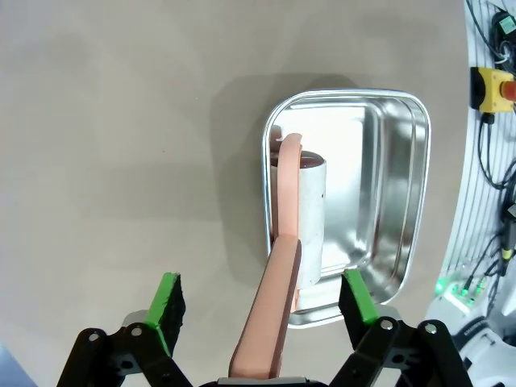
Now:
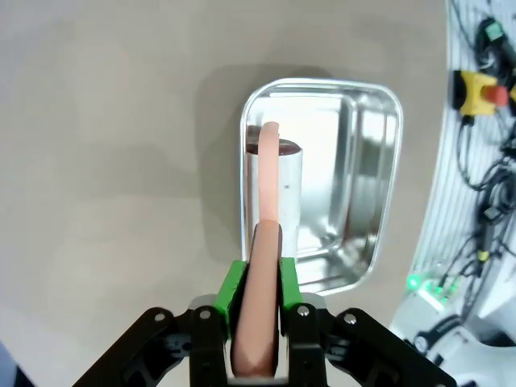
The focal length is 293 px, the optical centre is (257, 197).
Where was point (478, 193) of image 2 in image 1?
[500, 191]
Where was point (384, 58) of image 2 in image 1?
[407, 60]
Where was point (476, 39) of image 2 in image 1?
[491, 34]
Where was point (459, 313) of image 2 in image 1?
[484, 313]
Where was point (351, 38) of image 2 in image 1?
[371, 41]
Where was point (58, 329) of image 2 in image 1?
hidden
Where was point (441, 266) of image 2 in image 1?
[466, 267]
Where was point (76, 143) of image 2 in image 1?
[87, 167]
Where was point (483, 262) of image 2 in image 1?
[507, 260]
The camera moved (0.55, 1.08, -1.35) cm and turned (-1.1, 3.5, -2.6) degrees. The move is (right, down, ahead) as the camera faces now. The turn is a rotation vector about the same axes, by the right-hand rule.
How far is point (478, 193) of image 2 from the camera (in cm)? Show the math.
Match in image 1: (500, 191)
Lens distortion: too large to triangulate
Depth ≈ 56.3 cm
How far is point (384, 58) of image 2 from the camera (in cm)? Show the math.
Match in image 1: (407, 60)
Lens distortion: too large to triangulate
Depth ≈ 24.0 cm
